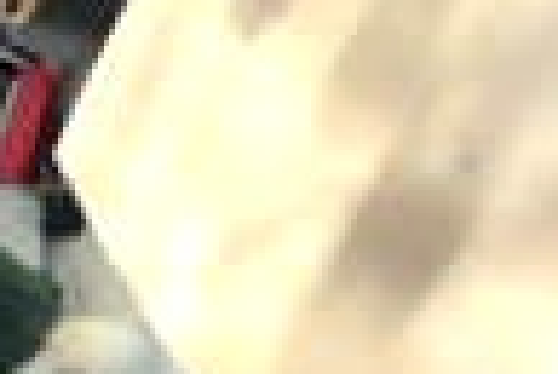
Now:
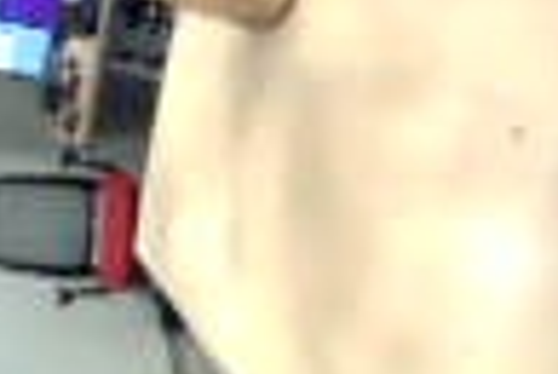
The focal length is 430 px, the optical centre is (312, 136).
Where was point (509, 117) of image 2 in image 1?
[462, 149]
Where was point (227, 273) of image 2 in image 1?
[156, 201]
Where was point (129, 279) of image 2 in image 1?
[23, 174]
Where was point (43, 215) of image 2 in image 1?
out of view
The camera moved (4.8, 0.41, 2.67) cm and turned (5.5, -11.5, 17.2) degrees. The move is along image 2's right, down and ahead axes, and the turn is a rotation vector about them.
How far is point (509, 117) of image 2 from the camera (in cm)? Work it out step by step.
Match in image 1: (462, 149)
Lens distortion: too large to triangulate
Estimated depth ≈ 23.6 cm
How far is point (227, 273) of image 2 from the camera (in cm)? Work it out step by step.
Match in image 1: (156, 201)
Lens distortion: too large to triangulate
Estimated depth ≈ 46.3 cm
